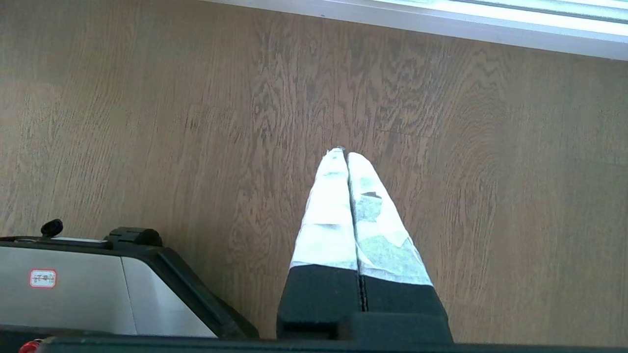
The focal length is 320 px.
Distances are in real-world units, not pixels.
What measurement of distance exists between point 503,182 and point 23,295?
2.719ft

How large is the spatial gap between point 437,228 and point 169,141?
23.48 inches

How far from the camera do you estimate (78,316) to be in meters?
0.392

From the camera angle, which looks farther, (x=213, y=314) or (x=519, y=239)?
(x=519, y=239)

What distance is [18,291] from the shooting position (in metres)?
0.391

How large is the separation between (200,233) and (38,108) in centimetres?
44.4

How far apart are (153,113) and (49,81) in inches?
9.42

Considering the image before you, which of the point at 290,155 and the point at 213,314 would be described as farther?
the point at 290,155

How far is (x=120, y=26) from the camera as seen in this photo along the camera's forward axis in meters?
0.684

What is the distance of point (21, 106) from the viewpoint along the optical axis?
0.671 metres

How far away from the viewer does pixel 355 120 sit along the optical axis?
2.214 feet

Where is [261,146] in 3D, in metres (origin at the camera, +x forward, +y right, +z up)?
(0.670, -0.114, 0.066)

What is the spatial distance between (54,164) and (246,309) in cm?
50.9

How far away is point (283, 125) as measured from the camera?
673 millimetres

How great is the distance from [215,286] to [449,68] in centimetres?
68.0

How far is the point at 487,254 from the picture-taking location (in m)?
0.664

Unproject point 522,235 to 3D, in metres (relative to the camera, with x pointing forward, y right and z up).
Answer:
(0.668, 0.442, -0.122)

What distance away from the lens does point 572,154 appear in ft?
2.232

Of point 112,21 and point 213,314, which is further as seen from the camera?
point 112,21

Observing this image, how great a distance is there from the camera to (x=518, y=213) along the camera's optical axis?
670 millimetres

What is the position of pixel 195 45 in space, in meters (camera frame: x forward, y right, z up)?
(0.683, -0.262, 0.288)
